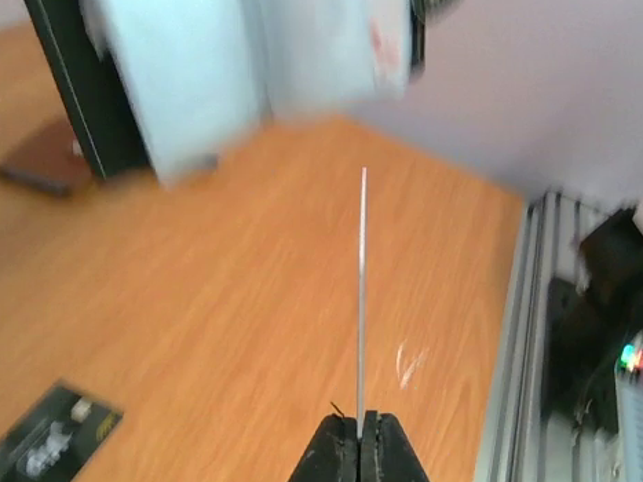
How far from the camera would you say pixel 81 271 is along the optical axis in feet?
1.485

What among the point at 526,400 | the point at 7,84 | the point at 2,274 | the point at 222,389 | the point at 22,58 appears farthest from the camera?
the point at 22,58

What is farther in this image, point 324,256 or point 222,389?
point 324,256

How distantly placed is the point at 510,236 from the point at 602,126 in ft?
0.678

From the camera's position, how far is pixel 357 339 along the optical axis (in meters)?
0.468

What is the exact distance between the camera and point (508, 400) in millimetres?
457

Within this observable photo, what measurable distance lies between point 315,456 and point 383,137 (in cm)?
70.3

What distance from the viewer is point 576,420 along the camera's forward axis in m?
0.453

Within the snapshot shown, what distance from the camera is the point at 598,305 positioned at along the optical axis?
0.464 metres

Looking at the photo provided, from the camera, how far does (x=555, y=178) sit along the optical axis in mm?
748

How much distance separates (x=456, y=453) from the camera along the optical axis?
40.6 cm

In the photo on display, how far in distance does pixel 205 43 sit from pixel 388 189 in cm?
50.1

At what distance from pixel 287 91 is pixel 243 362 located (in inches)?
10.61

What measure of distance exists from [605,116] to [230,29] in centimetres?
65.0

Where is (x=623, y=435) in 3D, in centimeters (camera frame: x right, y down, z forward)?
(26.5, 17.1, 45.2)

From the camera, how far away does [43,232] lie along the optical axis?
0.475 meters

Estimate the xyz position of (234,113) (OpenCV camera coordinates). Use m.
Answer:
(-0.029, -0.044, 0.188)

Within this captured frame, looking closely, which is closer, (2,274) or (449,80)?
(2,274)

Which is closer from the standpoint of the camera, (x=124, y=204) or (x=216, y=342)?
(x=216, y=342)

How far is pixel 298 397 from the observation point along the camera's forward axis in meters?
0.412

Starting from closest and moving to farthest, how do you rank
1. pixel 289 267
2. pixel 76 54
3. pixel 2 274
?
pixel 76 54 < pixel 2 274 < pixel 289 267

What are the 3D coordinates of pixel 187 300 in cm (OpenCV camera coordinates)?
(-11.1, 5.0, 45.6)

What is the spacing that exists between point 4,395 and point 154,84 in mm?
297
